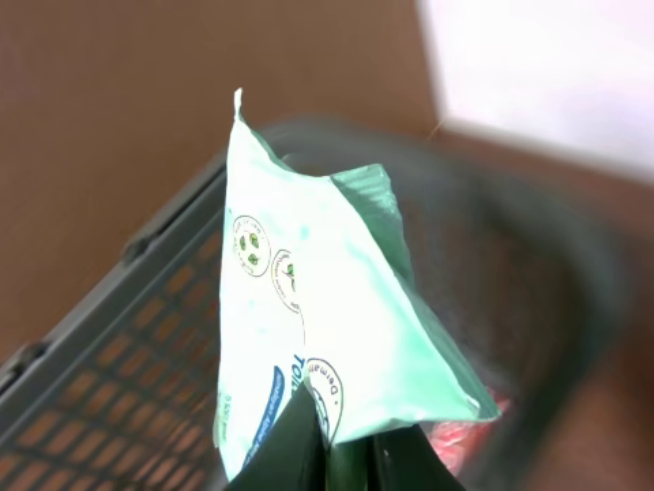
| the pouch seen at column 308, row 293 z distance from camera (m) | 0.087 |
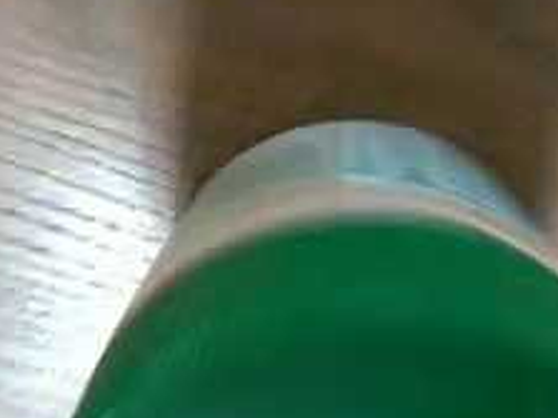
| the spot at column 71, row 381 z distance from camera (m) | 0.161 |
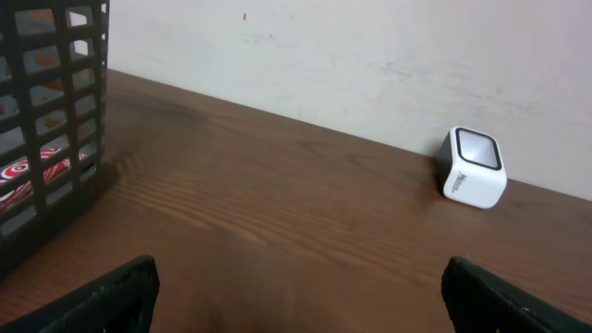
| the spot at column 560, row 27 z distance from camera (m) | 0.477 |
